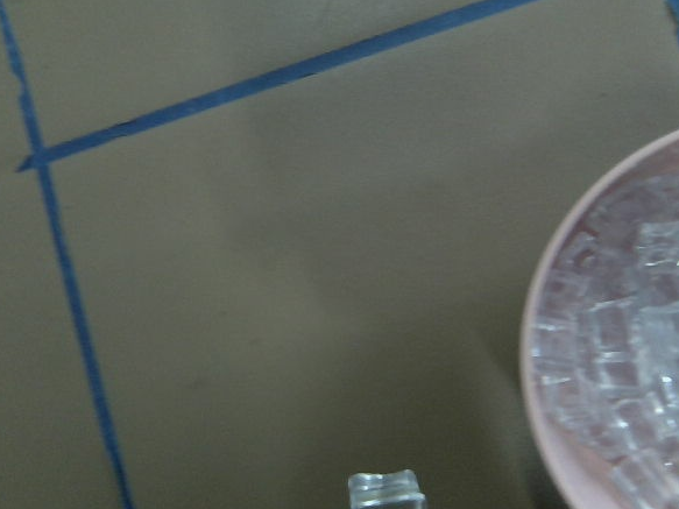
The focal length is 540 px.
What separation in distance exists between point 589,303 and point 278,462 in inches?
8.28

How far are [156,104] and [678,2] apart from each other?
31.9cm

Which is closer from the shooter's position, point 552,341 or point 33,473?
point 552,341

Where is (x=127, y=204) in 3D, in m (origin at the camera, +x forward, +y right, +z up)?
(0.357, -0.141, 0.033)

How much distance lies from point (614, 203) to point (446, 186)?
99mm

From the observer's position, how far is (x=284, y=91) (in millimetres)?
339

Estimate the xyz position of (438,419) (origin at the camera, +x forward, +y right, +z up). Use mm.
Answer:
(325, 60, -100)

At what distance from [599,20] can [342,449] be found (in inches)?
11.71

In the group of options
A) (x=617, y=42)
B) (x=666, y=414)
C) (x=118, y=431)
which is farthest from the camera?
(x=118, y=431)

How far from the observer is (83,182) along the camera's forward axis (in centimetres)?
36.2

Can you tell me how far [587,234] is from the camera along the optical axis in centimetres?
26.7

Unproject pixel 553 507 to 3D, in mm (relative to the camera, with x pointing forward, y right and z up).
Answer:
(314, 126, -149)

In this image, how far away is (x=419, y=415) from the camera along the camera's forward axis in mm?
327

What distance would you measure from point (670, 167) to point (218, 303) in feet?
0.858

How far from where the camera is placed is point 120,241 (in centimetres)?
35.8

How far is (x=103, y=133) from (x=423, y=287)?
23.4 centimetres

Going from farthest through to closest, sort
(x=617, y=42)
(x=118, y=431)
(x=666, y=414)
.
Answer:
(x=118, y=431), (x=617, y=42), (x=666, y=414)

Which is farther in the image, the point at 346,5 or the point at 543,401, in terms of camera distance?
the point at 346,5

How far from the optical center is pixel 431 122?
0.325 metres

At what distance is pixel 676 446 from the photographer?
0.252m

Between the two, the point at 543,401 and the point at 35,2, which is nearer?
the point at 543,401

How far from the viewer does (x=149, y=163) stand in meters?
0.354

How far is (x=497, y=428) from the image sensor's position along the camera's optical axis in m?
0.320
